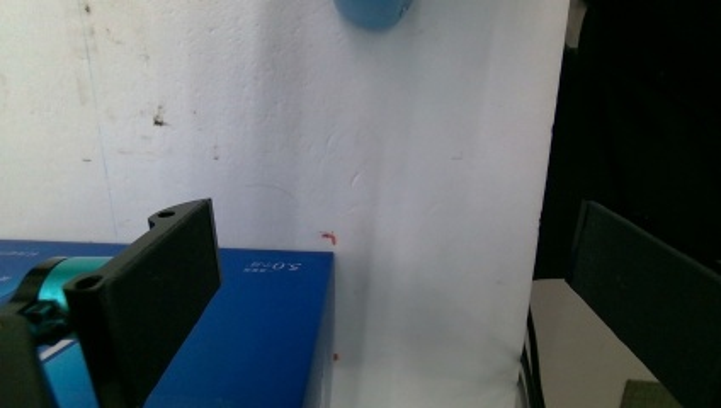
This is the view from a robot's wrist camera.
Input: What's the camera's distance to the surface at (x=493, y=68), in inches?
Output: About 9.2 inches from the camera.
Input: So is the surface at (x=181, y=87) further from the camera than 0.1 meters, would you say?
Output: yes
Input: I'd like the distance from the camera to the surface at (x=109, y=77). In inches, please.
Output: That's 9.2 inches.
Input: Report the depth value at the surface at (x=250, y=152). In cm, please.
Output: Roughly 24.4 centimeters from the viewpoint.
